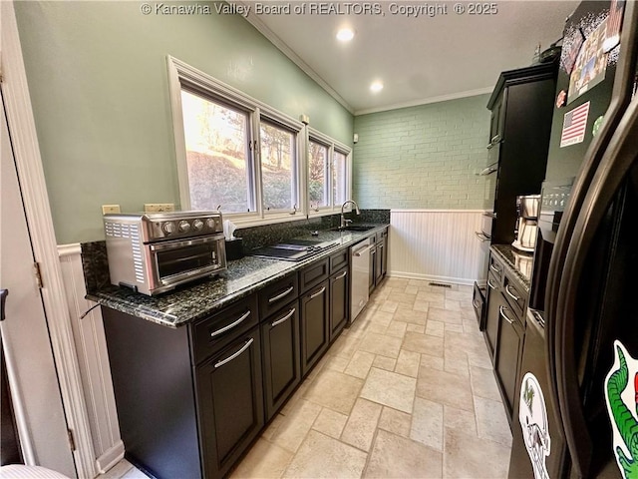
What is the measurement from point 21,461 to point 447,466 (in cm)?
196

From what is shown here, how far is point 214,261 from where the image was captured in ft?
4.61

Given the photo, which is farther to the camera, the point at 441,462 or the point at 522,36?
the point at 522,36

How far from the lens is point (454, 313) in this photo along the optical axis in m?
3.10

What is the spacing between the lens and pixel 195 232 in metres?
1.29

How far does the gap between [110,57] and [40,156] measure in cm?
61

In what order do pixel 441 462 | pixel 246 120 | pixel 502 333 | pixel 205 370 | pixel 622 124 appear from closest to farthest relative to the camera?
pixel 622 124, pixel 205 370, pixel 441 462, pixel 502 333, pixel 246 120

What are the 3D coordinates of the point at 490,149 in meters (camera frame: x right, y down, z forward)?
(1.81, -0.95, 2.74)

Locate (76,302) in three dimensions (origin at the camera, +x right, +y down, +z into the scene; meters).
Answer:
(-1.13, 0.30, 1.22)

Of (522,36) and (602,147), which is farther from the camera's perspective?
(522,36)

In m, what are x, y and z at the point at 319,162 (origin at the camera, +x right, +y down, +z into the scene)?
(0.01, -1.11, 3.74)

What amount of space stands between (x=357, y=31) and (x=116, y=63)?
1.95 m

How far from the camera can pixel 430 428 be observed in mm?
1581

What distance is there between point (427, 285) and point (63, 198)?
13.6 feet

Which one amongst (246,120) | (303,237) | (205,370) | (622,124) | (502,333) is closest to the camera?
(622,124)

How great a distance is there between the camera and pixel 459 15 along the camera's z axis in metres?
2.13

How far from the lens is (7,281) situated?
40.2 inches

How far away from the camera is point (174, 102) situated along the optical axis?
157 centimetres

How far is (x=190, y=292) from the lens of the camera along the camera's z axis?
1234mm

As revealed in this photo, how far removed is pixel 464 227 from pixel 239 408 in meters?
3.82

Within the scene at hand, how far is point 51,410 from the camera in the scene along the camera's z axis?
1164mm

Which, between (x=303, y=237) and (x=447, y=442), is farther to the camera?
(x=303, y=237)

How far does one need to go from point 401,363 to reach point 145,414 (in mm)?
1804
